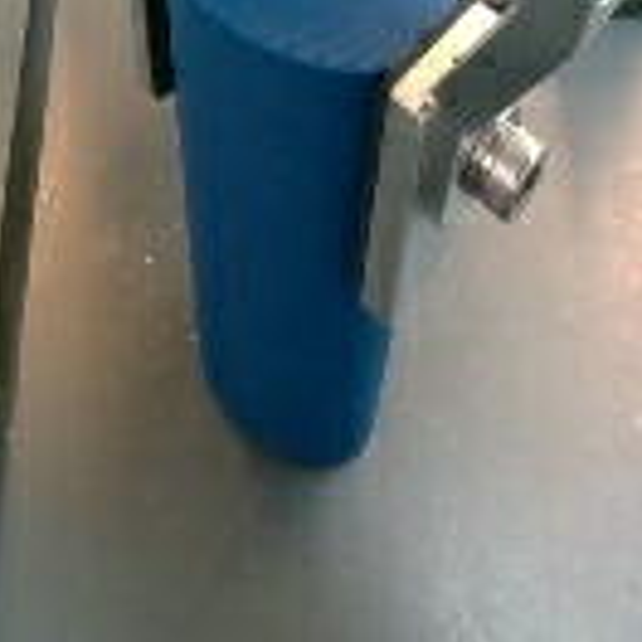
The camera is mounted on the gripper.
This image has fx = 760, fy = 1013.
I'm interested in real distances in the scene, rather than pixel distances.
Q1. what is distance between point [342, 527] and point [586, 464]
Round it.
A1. 6 cm

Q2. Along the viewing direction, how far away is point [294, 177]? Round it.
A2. 14 cm

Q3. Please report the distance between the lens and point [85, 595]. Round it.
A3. 18 cm

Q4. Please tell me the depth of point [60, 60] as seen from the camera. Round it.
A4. 25 cm

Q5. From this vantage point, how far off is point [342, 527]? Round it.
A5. 19 cm

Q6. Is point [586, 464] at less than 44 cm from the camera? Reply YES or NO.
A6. YES

